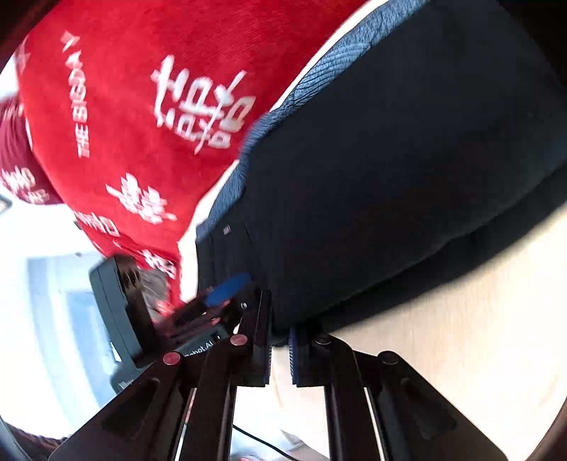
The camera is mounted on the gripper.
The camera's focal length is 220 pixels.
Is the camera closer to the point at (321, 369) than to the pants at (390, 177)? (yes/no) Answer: Yes.
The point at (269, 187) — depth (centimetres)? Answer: 19.8
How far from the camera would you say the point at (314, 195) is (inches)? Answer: 6.0
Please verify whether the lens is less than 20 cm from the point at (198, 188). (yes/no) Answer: No.
